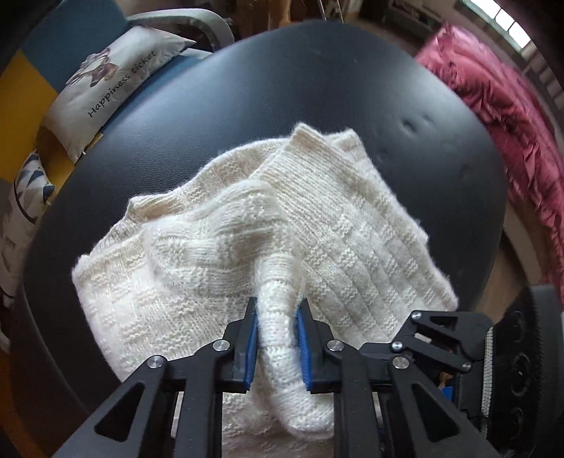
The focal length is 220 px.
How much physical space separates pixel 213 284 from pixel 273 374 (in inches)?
2.95

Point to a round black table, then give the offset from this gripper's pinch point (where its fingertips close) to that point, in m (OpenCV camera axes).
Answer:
(317, 88), offset (0.054, -0.248, 0.104)

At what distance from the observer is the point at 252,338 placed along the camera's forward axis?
0.308 feet

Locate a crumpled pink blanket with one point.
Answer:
(504, 106)

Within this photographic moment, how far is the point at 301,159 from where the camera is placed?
0.192 meters

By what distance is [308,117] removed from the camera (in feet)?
0.740

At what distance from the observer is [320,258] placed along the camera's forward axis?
0.171 metres

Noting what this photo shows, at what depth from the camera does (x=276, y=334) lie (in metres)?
0.104

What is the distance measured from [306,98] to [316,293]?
236 millimetres

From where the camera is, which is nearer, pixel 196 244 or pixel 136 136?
pixel 196 244

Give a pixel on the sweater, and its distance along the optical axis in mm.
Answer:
(253,247), 141 mm

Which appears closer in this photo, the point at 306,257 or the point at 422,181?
the point at 306,257

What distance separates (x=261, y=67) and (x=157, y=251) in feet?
0.956

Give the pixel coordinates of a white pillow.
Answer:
(116, 81)

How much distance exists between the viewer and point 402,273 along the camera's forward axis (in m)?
0.173

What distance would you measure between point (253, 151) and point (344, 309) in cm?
16.4

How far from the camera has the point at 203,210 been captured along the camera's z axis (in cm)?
16.3

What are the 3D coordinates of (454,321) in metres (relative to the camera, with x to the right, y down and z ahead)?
(0.136, 0.059, 0.118)

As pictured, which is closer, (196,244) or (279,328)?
(279,328)

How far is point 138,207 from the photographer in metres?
0.178

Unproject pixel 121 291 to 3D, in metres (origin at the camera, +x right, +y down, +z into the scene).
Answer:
(-0.141, 0.042, 0.155)
